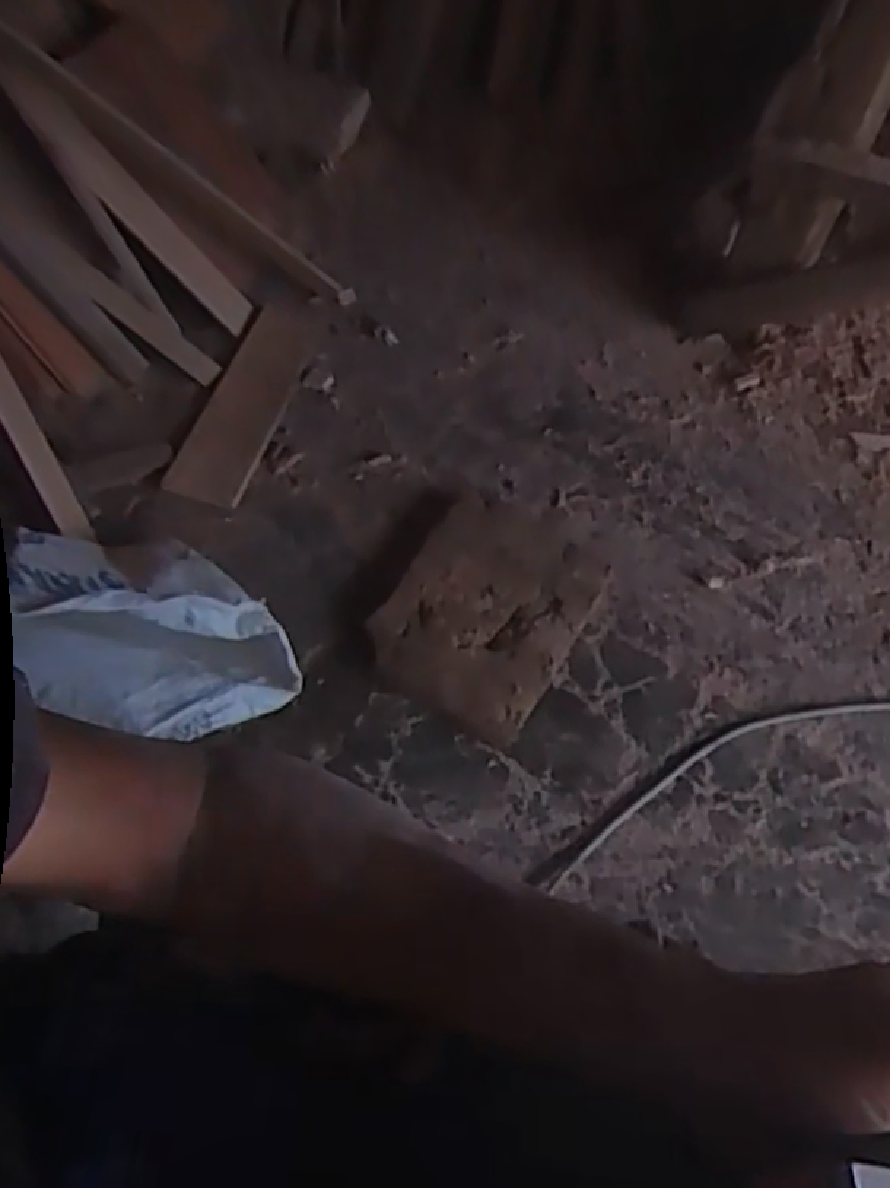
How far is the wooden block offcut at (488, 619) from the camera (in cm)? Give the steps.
Endpoints: (545, 518), (426, 704)
Real size ≈ 20.8 cm
Size in the image = √((545 - 426)² + (704 - 518)²) = 221 px
Focal length ≈ 940 px
Depth = focal length × real size / size in the image = 940 × 20.8 / 221 = 88.5 cm
